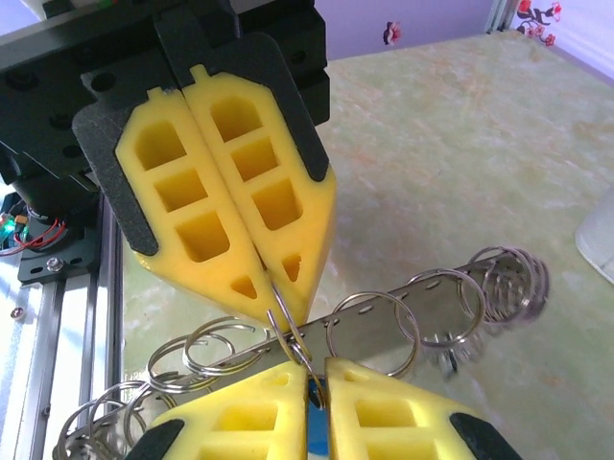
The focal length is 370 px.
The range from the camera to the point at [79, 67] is 9.5 centimeters.
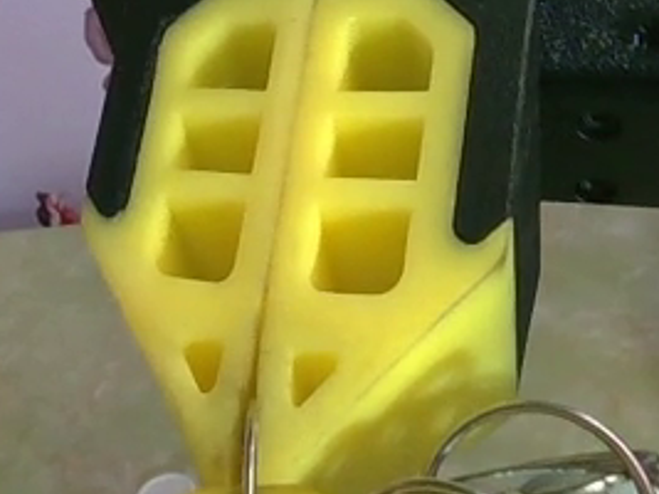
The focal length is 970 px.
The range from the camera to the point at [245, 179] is 11.3 centimeters.
